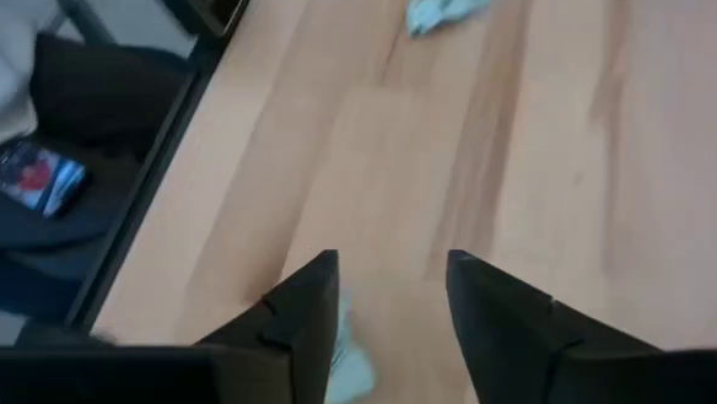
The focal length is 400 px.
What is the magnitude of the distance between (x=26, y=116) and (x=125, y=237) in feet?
1.524

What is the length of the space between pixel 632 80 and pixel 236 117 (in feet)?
0.709

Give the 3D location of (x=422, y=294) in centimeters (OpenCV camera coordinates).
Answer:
(2.9, 4.2, 18.0)

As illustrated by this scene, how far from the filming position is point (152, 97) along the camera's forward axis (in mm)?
580

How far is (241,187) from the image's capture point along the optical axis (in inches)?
8.69

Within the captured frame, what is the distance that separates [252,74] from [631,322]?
0.781 feet

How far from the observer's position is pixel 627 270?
166mm

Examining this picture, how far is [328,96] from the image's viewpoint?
23.2 cm

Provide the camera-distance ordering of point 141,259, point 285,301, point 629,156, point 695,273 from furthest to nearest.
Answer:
point 141,259
point 629,156
point 695,273
point 285,301

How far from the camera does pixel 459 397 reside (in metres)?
0.162

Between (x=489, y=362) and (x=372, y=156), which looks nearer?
(x=489, y=362)

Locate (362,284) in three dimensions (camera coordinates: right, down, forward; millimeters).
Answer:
(2, 39, 187)

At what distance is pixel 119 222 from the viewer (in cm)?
23.0

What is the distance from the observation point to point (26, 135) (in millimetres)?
526

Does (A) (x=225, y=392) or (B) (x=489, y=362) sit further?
(B) (x=489, y=362)

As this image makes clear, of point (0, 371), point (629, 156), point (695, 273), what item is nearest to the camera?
point (0, 371)

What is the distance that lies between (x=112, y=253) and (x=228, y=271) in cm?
7.7

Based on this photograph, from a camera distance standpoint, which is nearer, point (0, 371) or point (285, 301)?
point (0, 371)

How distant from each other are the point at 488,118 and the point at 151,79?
1.852ft

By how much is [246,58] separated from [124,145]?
0.406m

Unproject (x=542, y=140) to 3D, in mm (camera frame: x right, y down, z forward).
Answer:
(90, -30, 195)

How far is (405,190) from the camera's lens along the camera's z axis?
0.656ft

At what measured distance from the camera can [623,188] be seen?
0.179m
